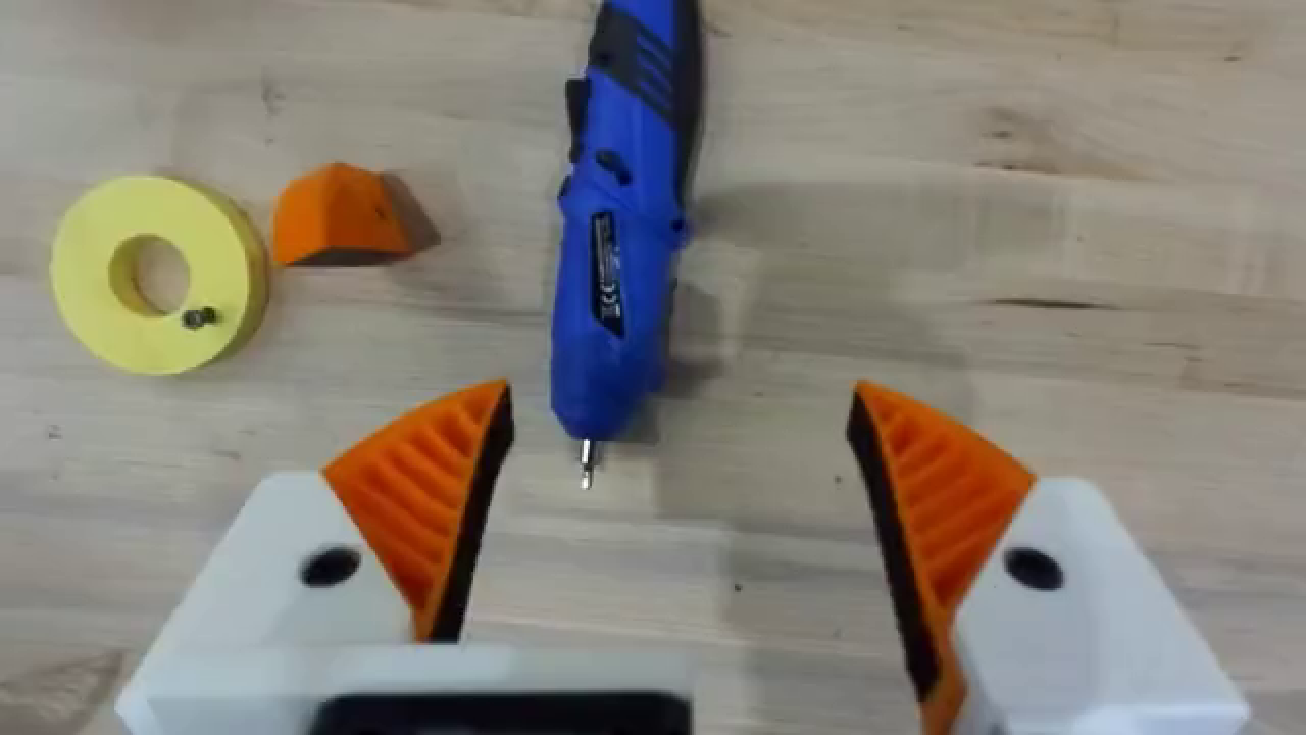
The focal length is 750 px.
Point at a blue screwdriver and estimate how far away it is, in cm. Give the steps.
Position in the image: (621, 225)
Edges: (561, 236), (683, 245)
Apparent size = √((683 − 561)² + (245 − 236)²) = 122 px
Real size ≈ 5.2 cm
Distance from the camera = focal length × real size ÷ apparent size = 750 × 5.2 ÷ 122 = 32.0 cm
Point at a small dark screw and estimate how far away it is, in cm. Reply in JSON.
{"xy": [194, 319], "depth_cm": 32.8}
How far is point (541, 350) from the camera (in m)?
0.354
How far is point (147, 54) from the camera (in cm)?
33.6
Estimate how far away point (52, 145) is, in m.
0.342
